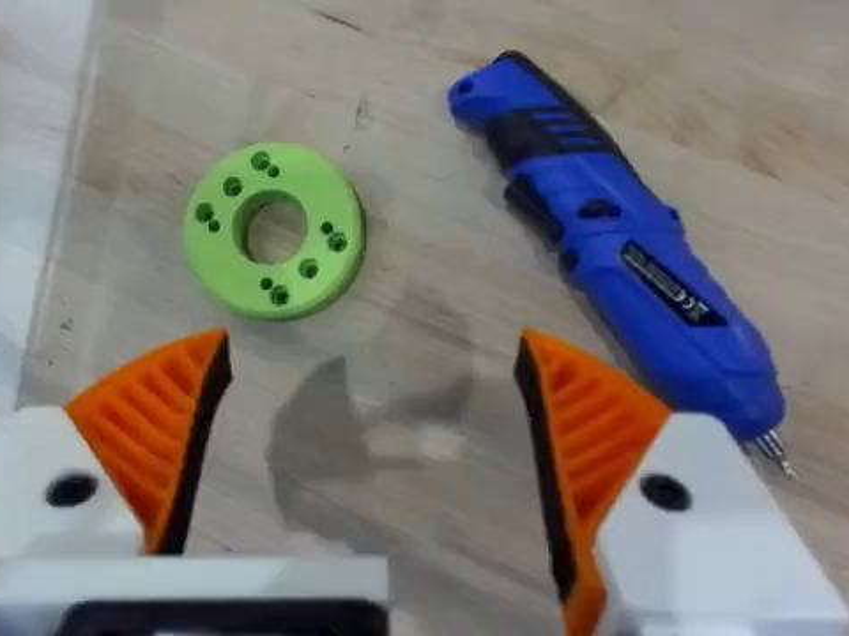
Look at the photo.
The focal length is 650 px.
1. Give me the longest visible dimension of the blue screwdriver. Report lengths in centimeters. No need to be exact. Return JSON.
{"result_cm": 23}
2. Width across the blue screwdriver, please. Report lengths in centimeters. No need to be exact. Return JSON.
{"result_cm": 5}
